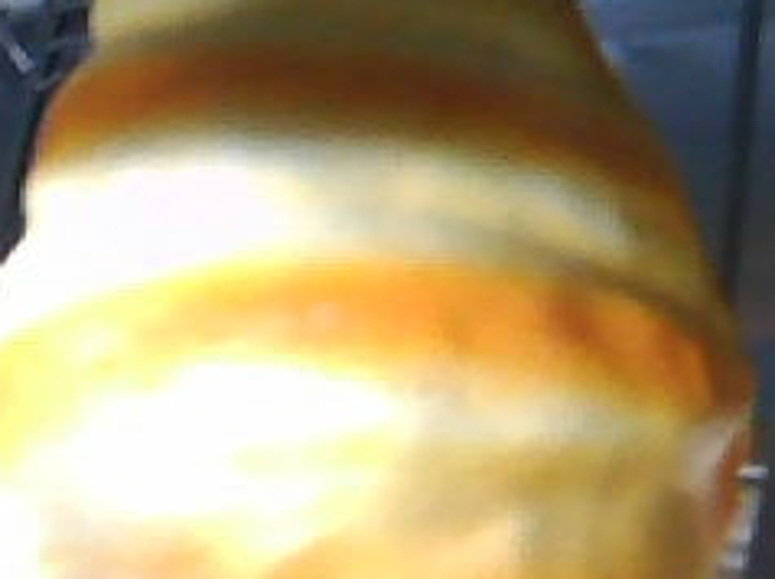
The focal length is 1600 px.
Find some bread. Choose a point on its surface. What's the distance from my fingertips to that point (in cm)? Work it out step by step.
Where the fingertips would meet: pixel (226, 548), depth ≈ 11.7 cm
Bread: pixel (359, 375), depth ≈ 12.3 cm
Ahead = object depth − fingertip depth = 12.3 − 11.7 = 0.6 cm
Right of the fingertips ≈ 1.0 cm
Down from the fingertips ≈ -1.1 cm
Straight-line distance = √(ahead² + right² + down²) = √(0.6² + 1.0² + (-1.1)²) = 1.6 cm
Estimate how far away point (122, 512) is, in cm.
13.4
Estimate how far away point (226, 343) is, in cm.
12.8
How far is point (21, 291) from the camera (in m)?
0.153
